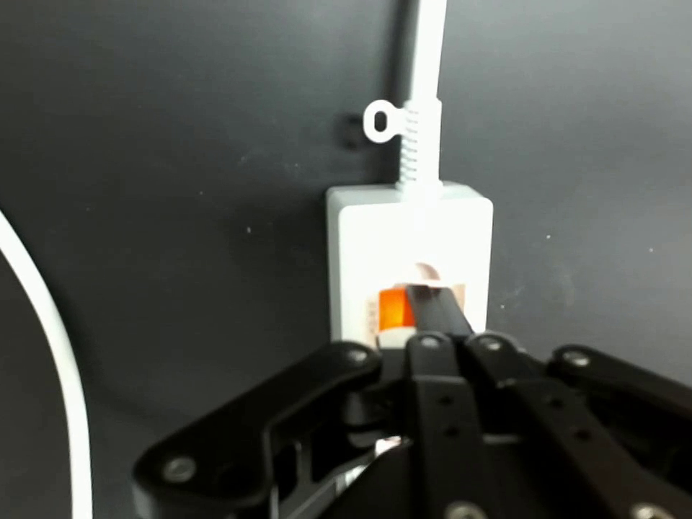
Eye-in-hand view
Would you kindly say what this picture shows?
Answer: It shows a black gripper at the orange switch of a white, corded box on a dark surface.
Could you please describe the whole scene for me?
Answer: A black robotic gripper reaches in from the bottom of the view towards a white box with an orange switch on its face. A white cable with a ribbed strain relief and a small loop runs up from the top of the box, and another stretch of white cable curves along the left side. Everything is set against a dark, lightly speckled surface.
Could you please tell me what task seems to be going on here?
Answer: The gripper seems to be pressing or flipping the orange switch on the white box.
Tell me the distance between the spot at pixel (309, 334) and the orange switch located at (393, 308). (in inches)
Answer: 2.1
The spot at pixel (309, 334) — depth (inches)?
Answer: 8.6
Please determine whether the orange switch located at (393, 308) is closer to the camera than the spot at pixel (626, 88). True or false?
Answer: true
